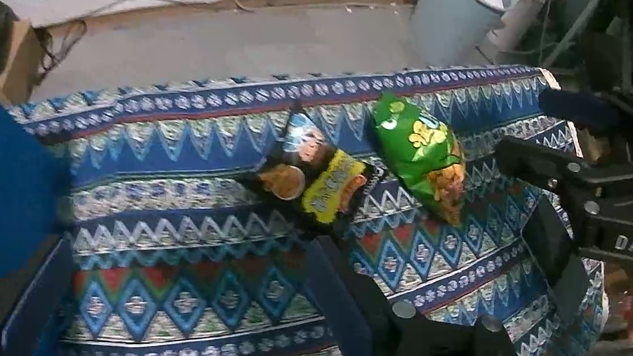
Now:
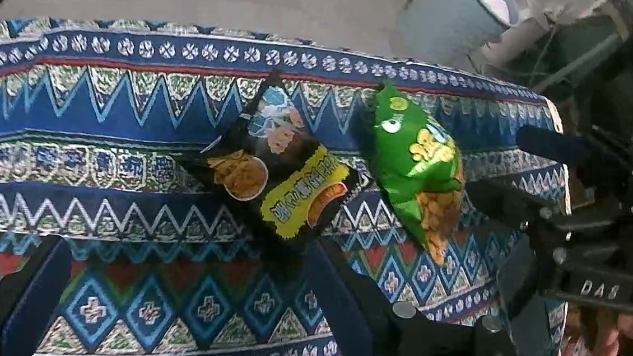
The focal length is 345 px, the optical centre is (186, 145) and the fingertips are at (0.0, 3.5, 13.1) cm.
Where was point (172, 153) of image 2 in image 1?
[231, 176]
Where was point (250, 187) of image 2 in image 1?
[292, 188]
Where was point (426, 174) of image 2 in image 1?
[427, 156]
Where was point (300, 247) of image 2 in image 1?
[339, 232]
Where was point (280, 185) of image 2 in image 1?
[314, 183]
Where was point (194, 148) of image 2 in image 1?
[246, 170]
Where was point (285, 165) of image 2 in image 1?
[315, 169]
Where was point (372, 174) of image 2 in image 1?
[388, 167]
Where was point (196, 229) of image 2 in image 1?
[257, 230]
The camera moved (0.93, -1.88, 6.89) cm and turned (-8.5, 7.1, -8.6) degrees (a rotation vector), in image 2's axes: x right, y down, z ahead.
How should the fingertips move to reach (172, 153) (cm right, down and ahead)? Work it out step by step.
Match in image 1: (231, 176)
Lens distortion: small
Corrected for the turn = (231, 176) rotated by (8.5, -7.1, 8.6) degrees = (187, 128)
Parallax in y = 128 − 153 = -25 px
Pixels from centre = 128 − 145 = -17 px
Depth = (focal length × move down − pixels from centre × move ahead) ÷ parallax = (345 × (-1.88) − (-17) × 6.89) ÷ (-25) = (-648.6 − (-117.13)) ÷ (-25) = -531.47 ÷ (-25) = 21.3 cm
Right of the camera = (x − centre x) × depth ÷ focal length = (172 − 186) × 21.3 ÷ 345 = -0.9 cm
Down from the camera = (y − centre y) × depth ÷ focal length = (153 − 145) × 21.3 ÷ 345 = 0.5 cm
Offset = (right, down, depth) − fingertips = (-0.9, 0.5, 21.3) − (0.0, 3.5, 13.1) = (-0.9, -3.0, 8.2) cm
Between the fingers? no
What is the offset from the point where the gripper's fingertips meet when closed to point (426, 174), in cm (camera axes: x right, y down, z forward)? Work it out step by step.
Match in image 1: (427, 156)
Lens distortion: too large to triangulate
Estimated depth ≈ 18.5 cm
Right of the camera ≈ 15.7 cm
Down from the camera ≈ 1.9 cm
Offset = (right, down, depth) − fingertips = (15.7, 1.9, 18.5) − (0.0, 3.5, 13.1) = (15.7, -1.6, 5.4) cm
Between the fingers? no
